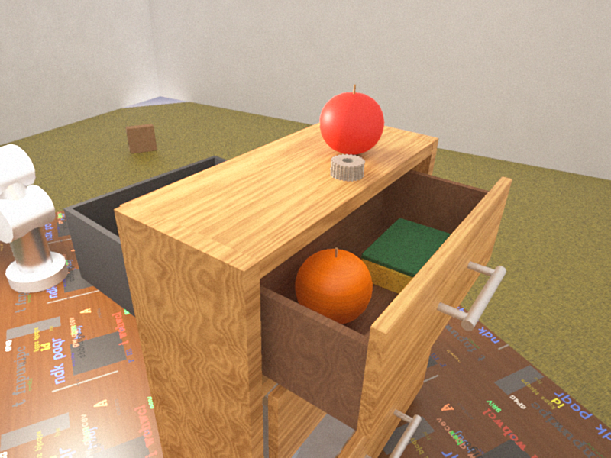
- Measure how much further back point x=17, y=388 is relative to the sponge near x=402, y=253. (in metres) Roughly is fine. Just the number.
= 0.21
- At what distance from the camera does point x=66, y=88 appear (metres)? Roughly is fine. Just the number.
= 4.41
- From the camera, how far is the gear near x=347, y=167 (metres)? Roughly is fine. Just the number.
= 0.47
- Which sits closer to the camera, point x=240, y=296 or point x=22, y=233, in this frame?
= point x=240, y=296
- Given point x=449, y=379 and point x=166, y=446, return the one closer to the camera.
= point x=166, y=446
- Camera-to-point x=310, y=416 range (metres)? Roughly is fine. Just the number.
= 0.51
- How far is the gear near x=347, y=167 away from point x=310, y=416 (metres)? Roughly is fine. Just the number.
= 0.27
